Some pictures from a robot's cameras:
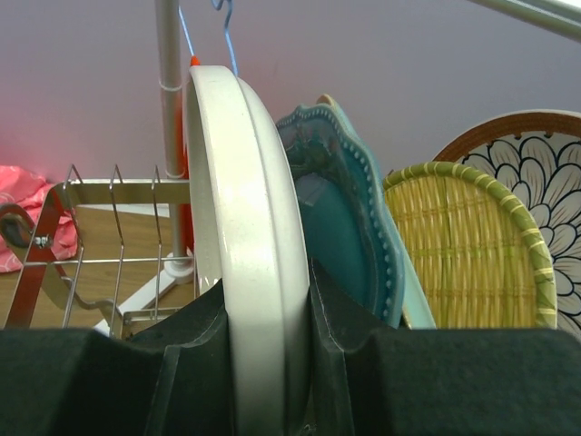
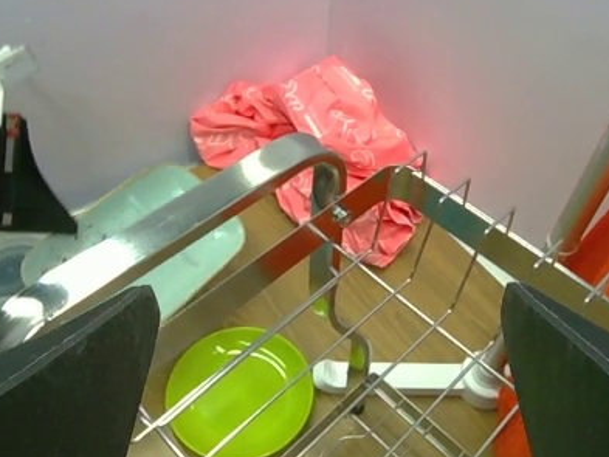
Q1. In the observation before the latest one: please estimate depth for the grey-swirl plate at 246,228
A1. Roughly 9.2 cm.

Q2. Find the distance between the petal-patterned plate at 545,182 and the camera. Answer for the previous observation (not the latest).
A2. I'd estimate 23.1 cm.

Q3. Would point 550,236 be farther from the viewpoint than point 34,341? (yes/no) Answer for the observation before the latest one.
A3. yes

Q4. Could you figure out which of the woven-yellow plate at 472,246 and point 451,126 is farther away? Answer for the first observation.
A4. Point 451,126 lies farther out.

